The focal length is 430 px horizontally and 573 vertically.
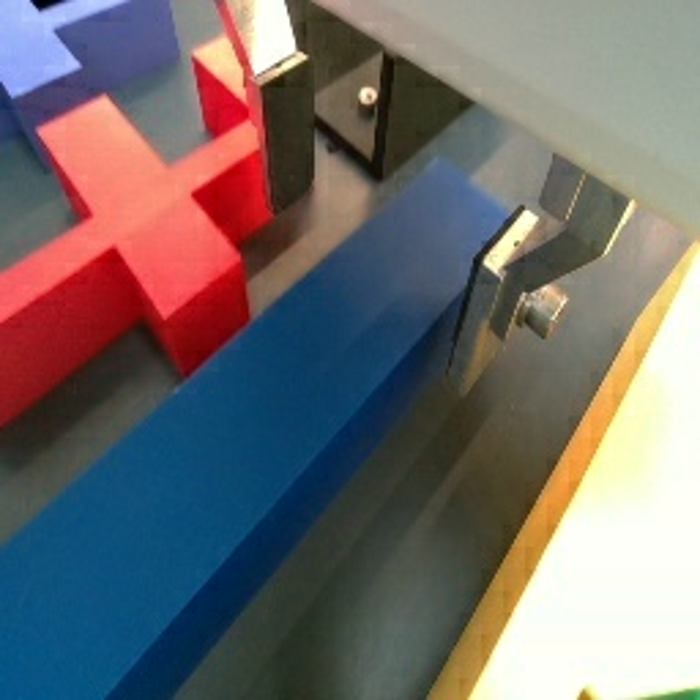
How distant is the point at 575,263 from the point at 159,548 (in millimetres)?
107

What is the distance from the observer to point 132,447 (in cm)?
10.7

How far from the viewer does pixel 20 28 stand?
20.4cm

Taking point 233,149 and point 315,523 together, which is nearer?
point 315,523

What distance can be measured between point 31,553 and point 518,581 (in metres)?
0.107

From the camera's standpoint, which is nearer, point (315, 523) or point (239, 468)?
point (239, 468)

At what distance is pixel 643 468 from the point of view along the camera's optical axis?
0.092 meters

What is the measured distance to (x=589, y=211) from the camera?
0.092 m

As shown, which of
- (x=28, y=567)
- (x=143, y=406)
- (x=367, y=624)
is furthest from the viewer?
(x=143, y=406)

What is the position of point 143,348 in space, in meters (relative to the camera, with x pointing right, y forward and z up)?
(-0.076, 0.164, 0.001)

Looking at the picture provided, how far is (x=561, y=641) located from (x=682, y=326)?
7.5 centimetres

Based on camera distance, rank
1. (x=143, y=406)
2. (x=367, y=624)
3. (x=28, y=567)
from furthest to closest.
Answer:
(x=143, y=406)
(x=367, y=624)
(x=28, y=567)

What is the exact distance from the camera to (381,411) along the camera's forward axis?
132 millimetres

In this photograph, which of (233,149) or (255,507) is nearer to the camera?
(255,507)

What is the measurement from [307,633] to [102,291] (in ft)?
0.365

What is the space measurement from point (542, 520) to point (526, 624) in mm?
35

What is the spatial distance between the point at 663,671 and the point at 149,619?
9.9cm

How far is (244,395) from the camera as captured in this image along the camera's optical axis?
0.115 m

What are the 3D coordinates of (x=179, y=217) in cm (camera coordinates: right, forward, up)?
(-5.8, 15.3, 3.7)

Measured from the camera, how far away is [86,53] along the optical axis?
0.222 m

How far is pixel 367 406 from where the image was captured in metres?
0.120

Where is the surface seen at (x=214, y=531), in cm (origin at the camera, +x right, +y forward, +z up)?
(-2.9, 9.9, -3.1)

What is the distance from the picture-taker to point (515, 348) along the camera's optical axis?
6.78 inches
